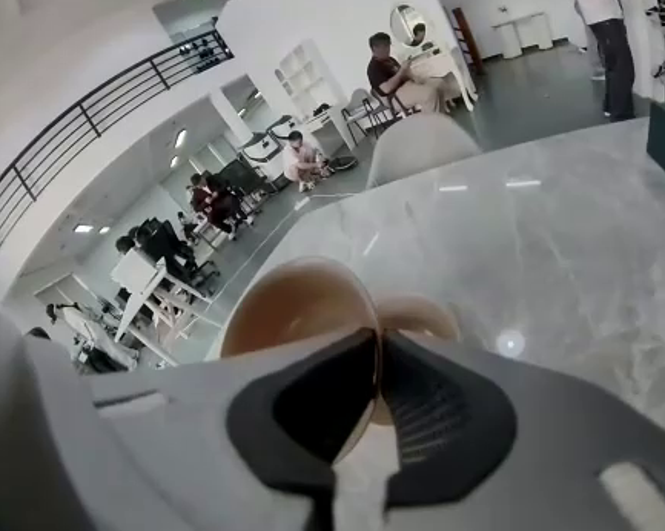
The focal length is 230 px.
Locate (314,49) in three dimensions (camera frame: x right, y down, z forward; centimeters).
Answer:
(-48.0, -345.8, 283.4)

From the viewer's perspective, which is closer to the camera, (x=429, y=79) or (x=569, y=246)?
(x=569, y=246)

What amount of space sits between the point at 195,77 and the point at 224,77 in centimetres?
62.1

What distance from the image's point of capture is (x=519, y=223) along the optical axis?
0.23m

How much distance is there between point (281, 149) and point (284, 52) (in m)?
1.82

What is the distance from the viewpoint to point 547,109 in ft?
4.28

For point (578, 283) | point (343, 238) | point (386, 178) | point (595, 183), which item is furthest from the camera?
point (386, 178)

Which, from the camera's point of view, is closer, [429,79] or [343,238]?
[343,238]

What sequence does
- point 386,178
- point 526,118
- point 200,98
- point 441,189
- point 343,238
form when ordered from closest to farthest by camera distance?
1. point 441,189
2. point 343,238
3. point 386,178
4. point 526,118
5. point 200,98

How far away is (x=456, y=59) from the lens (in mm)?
1818

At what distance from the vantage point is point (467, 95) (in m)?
2.01

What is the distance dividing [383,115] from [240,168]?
9.172ft

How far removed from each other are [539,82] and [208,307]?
5087mm

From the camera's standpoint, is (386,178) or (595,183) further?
(386,178)

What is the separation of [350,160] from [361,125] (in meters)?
1.12

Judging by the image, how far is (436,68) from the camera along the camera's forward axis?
1.92 meters

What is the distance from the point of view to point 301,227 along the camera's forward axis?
0.62 metres

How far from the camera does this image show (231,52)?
3855 millimetres

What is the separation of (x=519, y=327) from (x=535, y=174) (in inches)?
10.06

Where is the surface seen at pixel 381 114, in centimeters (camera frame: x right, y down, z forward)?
(71.7, -240.0, 312.6)

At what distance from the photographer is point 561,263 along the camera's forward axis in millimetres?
175

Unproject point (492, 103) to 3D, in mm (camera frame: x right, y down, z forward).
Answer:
(1922, -1953, 1953)

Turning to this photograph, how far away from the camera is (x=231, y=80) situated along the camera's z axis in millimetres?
3913
